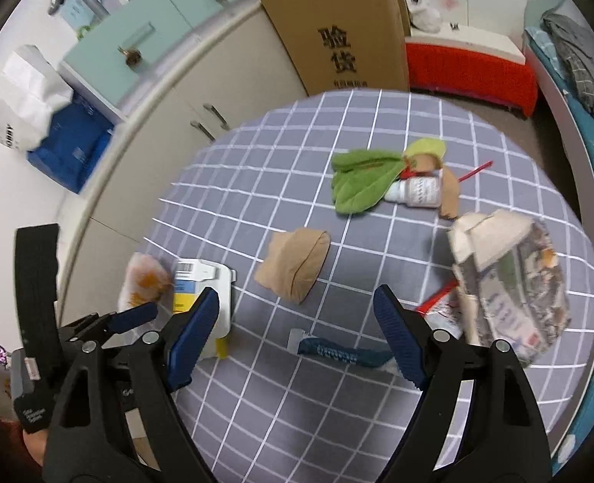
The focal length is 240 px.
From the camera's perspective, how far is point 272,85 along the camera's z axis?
0.771 metres

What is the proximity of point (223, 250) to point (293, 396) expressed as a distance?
164 millimetres

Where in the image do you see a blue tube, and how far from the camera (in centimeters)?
[341,353], 15.8 centimeters

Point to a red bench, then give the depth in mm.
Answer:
[468, 74], 715 mm

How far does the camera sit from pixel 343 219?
211 mm

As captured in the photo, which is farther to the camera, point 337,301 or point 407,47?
point 407,47

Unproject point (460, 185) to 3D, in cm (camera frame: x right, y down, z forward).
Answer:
(15.0, -4.9, 17.6)

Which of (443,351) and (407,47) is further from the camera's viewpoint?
(407,47)

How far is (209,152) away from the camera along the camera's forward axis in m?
0.326

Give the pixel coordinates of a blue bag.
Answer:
[72, 151]

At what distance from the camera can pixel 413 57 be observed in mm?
798

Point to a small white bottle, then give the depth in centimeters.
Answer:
(418,191), 16.9 centimeters

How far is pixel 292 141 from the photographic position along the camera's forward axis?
269mm

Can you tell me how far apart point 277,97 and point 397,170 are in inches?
32.90

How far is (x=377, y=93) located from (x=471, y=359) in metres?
0.299

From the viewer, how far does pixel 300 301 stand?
0.635 ft

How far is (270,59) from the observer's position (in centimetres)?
70.3

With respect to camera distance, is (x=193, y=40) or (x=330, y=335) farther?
(x=193, y=40)

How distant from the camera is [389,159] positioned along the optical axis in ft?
0.602

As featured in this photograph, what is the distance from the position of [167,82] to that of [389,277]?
0.640m

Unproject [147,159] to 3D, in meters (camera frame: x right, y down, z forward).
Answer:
(-0.366, -0.193, 0.473)
